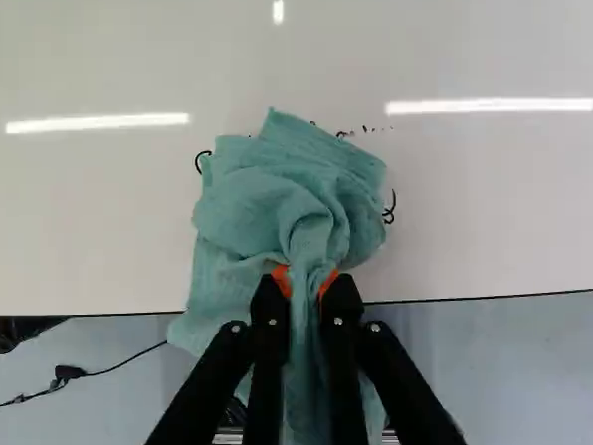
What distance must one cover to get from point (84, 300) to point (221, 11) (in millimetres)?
309

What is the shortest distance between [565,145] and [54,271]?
500 mm

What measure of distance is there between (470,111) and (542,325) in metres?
1.19

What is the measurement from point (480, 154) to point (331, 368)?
0.22m

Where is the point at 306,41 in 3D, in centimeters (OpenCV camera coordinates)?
(1.0, -16.9, 22.3)

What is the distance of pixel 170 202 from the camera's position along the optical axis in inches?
9.03

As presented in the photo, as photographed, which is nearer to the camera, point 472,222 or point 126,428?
point 472,222

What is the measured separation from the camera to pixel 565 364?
0.88 metres

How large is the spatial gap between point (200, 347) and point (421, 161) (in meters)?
0.23

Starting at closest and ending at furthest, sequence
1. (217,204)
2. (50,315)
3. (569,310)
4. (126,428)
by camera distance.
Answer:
(217,204)
(50,315)
(569,310)
(126,428)

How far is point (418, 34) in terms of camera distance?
21.4cm

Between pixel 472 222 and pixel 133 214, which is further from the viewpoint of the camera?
pixel 133 214

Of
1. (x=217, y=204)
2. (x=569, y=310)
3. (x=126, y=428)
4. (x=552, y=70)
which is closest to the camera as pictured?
(x=217, y=204)

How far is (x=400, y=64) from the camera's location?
0.707ft

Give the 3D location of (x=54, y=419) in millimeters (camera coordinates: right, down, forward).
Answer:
(-1131, 919, 1061)

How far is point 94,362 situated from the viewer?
3.436ft

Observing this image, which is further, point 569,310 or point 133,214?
point 569,310

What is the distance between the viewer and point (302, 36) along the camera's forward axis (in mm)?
223

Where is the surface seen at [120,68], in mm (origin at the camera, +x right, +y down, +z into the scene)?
(-171, -150, 234)

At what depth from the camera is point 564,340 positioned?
890 mm

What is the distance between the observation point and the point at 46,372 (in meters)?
1.06

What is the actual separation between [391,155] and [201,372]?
212mm

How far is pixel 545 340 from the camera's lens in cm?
89.6
